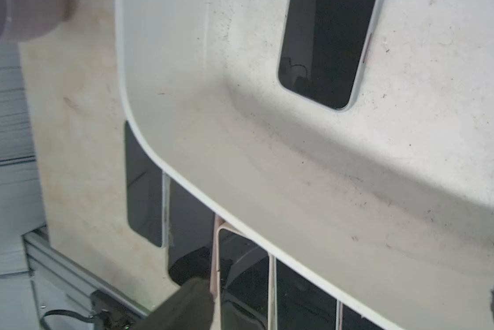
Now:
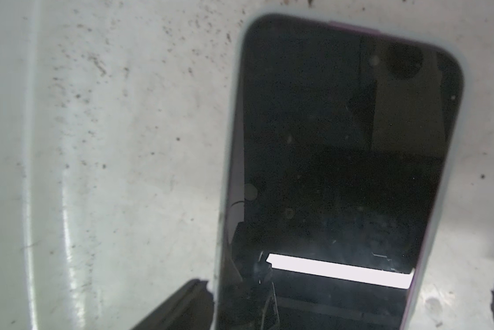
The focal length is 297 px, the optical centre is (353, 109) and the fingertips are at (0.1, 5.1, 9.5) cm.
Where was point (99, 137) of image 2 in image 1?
out of view
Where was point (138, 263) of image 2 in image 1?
[250, 23]
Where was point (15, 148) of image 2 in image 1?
out of view
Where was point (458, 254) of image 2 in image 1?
[398, 8]
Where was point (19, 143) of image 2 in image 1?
out of view
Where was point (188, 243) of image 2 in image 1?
[274, 10]
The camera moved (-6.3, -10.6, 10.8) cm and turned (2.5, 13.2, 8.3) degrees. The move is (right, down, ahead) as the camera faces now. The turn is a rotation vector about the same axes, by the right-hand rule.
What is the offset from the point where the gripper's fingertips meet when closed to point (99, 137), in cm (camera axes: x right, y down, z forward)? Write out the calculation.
In image 1: out of view, so can't triangulate
Depth ~ 11.3 cm
Right of the camera = (x - centre x) * depth / focal length = (99 - 353) * 11.3 / 297 = -9.7 cm
Down from the camera = (y - centre y) * depth / focal length = (137 - 109) * 11.3 / 297 = 1.1 cm
Offset = (right, down, depth) - fingertips = (-9.7, 1.1, 11.3) - (0.1, 5.1, 9.5) = (-9.8, -4.0, 1.8) cm
If I closed now, would that point be between the fingertips? no
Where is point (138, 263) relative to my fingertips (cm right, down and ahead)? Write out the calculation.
In image 1: (250, 23)
Lens distortion: small, but non-square pixels can throw off triangulation
Depth ~ 12.3 cm
Right of the camera ~ -8.9 cm
Down from the camera ~ 5.9 cm
Offset = (right, down, depth) - fingertips = (-8.9, 5.9, 12.3) - (0.1, 5.1, 9.5) = (-9.0, 0.8, 2.8) cm
If I closed now, would that point be between the fingertips? no
